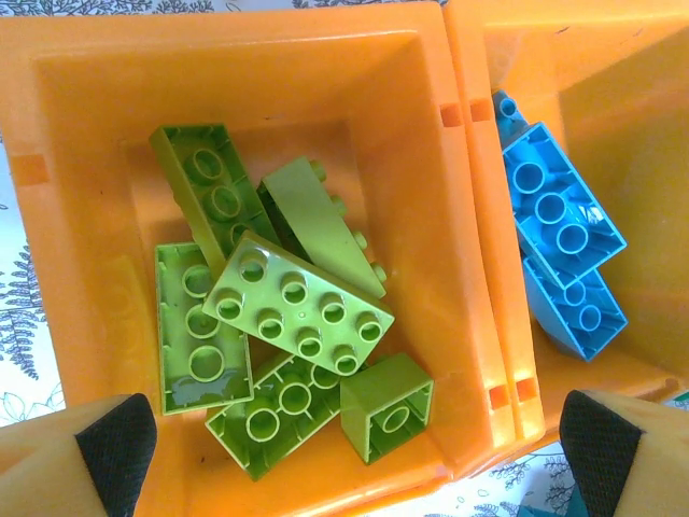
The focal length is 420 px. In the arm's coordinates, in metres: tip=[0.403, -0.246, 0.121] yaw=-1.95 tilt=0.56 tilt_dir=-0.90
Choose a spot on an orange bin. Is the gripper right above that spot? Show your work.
Orange bin: at (355, 88)
Where the gripper would land: (306, 359)
Offset right in the image ~ 0.020 m
Offset up in the image ~ 0.102 m
Image right, in the arm's axes = (cos(yaw), sin(yaw)) = (cos(-1.95), sin(-1.95)) = (-0.370, -0.929)
Image up, in the arm's axes = (-sin(yaw), cos(yaw)) = (0.929, -0.370)
Move = offset right * image right + offset up * image up = 0.020 * (-0.370, -0.929) + 0.102 * (0.929, -0.370) = (0.087, -0.056) m
New position = tip + move = (0.403, -0.246) + (0.087, -0.056) = (0.490, -0.302) m
Length of the move = sqrt(0.087**2 + (-0.056)**2) = 0.103 m
Lined up (within 0.02 m)? 0.103 >= 0.02, so no
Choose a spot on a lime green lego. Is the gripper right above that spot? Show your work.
Lime green lego: at (205, 352)
Where the gripper would land: (306, 359)
Offset right in the image ~ -0.035 m
Offset up in the image ~ 0.002 m
Image right, in the arm's axes = (cos(yaw), sin(yaw)) = (cos(-1.95), sin(-1.95)) = (-0.370, -0.929)
Image up, in the arm's axes = (-sin(yaw), cos(yaw)) = (0.929, -0.370)
Move = offset right * image right + offset up * image up = -0.035 * (-0.370, -0.929) + 0.002 * (0.929, -0.370) = (0.015, 0.032) m
New position = tip + move = (0.403, -0.246) + (0.015, 0.032) = (0.418, -0.214) m
Length of the move = sqrt(0.015**2 + 0.032**2) = 0.035 m
Lined up (within 0.02 m)? 0.035 >= 0.02, so no
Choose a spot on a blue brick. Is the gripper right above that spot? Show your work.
Blue brick: at (582, 318)
Where the gripper would land: (306, 359)
Offset right in the image ~ 0.142 m
Offset up in the image ~ 0.006 m
Image right, in the arm's axes = (cos(yaw), sin(yaw)) = (cos(-1.95), sin(-1.95)) = (-0.370, -0.929)
Image up, in the arm's axes = (-sin(yaw), cos(yaw)) = (0.929, -0.370)
Move = offset right * image right + offset up * image up = 0.142 * (-0.370, -0.929) + 0.006 * (0.929, -0.370) = (-0.047, -0.134) m
New position = tip + move = (0.403, -0.246) + (-0.047, -0.134) = (0.356, -0.380) m
Length of the move = sqrt((-0.047)**2 + (-0.134)**2) = 0.142 m
Lined up (within 0.02 m)? 0.142 >= 0.02, so no
